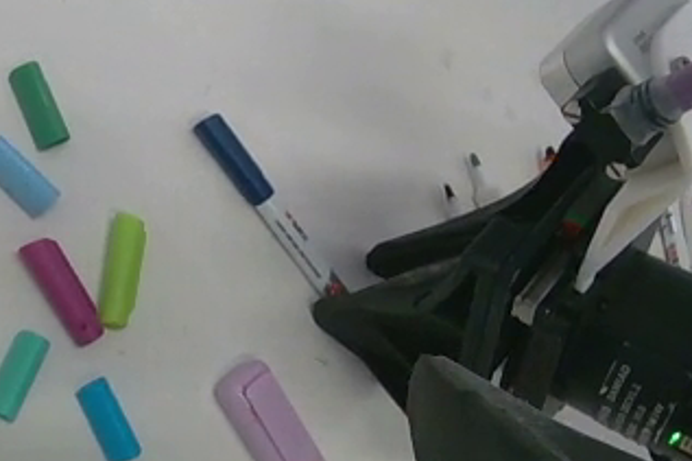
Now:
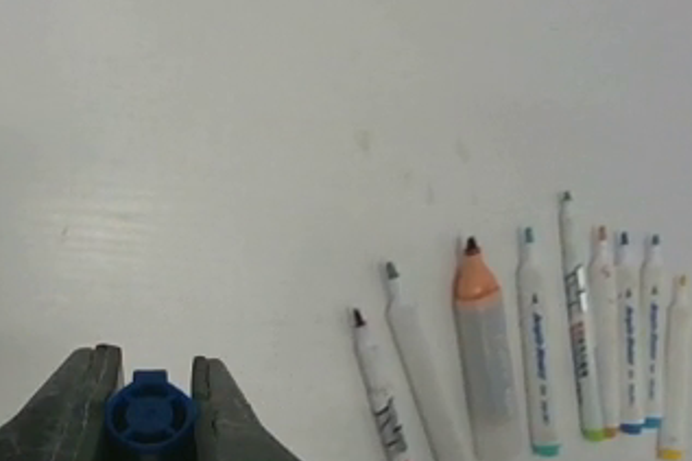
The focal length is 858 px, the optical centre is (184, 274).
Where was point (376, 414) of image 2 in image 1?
hidden
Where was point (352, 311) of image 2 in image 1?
[443, 185]
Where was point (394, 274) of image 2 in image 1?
[477, 163]
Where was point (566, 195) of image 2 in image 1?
hidden
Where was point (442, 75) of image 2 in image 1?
[514, 19]
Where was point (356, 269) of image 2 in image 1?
[444, 157]
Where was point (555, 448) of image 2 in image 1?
hidden
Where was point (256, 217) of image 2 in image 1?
[355, 101]
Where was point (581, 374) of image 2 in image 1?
hidden
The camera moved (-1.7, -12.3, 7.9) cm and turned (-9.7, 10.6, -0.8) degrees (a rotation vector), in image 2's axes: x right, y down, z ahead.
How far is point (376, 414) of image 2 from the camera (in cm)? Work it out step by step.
Same point in image 1: hidden, so can't triangulate
Estimated depth ≈ 33.8 cm
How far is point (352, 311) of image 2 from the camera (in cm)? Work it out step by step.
Same point in image 1: (443, 185)
Lens distortion: small
Corrected for the turn = (443, 185) rotated by (9.7, -10.6, 0.8) degrees = (284, 43)
Disparity in y = 43 - 311 = -268 px
Pixels from centre = 43 - 274 = -231 px
Depth = (focal length · move down - pixels from centre · move ahead) / disparity = (858 · (-12.3) - (-231) · 7.9) / (-268) = (-10553.4 - (-1824.9)) / (-268) = -8728.5 / (-268) = 32.6 cm
